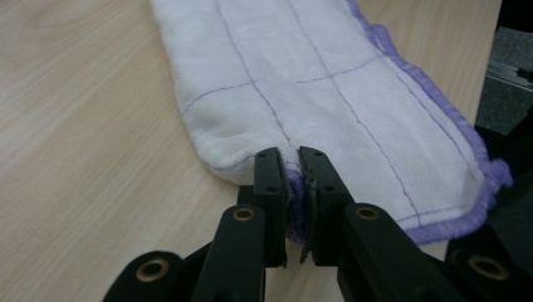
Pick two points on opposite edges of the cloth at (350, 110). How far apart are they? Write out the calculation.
True size ~ 16.9 cm
Edge pixels: (167, 51), (485, 155)
Apparent size = sqrt((485 - 167)**2 + (155 - 51)**2) = 335 px
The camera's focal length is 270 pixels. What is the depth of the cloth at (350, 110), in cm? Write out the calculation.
Depth = focal length * true size / apparent size = 270 * 16.9 / 335 = 13.6 cm
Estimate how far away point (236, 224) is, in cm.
6.5
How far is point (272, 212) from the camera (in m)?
0.074
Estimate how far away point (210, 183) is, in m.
0.124
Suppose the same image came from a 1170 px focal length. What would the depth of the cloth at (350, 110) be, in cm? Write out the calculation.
Depth = focal length * true size / apparent size = 1170 * 16.9 / 335 = 59.0 cm
